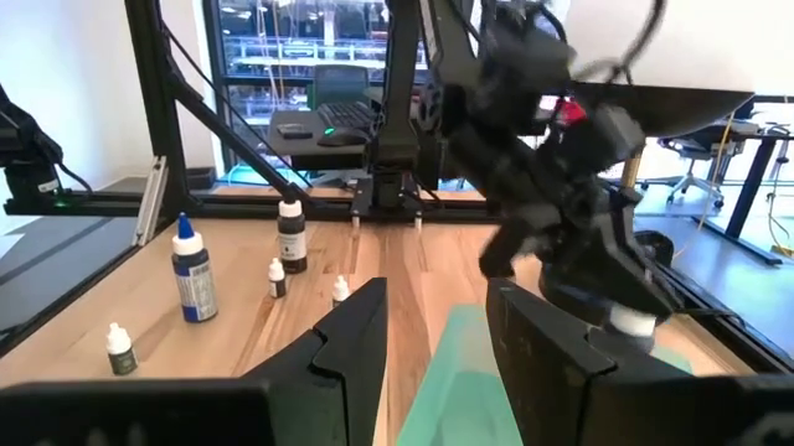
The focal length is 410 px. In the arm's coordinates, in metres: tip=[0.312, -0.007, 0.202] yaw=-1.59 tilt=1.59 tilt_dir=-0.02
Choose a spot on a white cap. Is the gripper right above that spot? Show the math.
White cap: pixel (119, 342)
Spot straight below the gripper: below the picture
Error right in the picture ≈ -0.257 m
Error up in the picture ≈ 0.199 m
Picture right, in the arm's axes = (cos(yaw), sin(yaw)) = (cos(-1.59), sin(-1.59)) = (-0.019, -1.000)
Picture up, in the arm's axes = (-sin(yaw), cos(yaw)) = (1.000, -0.019)
Move = error right × picture right + error up × picture up = -0.257 × (-0.019, -1.000) + 0.199 × (1.000, -0.019) = (0.204, 0.253) m
Goal = tip + move = (0.312, -0.007) + (0.204, 0.253) = (0.516, 0.246) m
Distance to move = √(0.204² + 0.253²) = 0.325 m
Lined up (within 0.02 m)? 0.325 ≥ 0.02, so no
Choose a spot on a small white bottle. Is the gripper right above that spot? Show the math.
Small white bottle: pixel (277, 276)
Spot straight below the gripper: below the picture
Error right in the picture ≈ -0.155 m
Error up in the picture ≈ 0.330 m
Picture right, in the arm's axes = (cos(yaw), sin(yaw)) = (cos(-1.59), sin(-1.59)) = (-0.019, -1.000)
Picture up, in the arm's axes = (-sin(yaw), cos(yaw)) = (1.000, -0.019)
Move = error right × picture right + error up × picture up = -0.155 × (-0.019, -1.000) + 0.330 × (1.000, -0.019) = (0.333, 0.149) m
Goal = tip + move = (0.312, -0.007) + (0.333, 0.149) = (0.645, 0.142) m
Distance to move = √(0.333² + 0.149²) = 0.365 m
Lined up (within 0.02 m)? 0.365 ≥ 0.02, so no
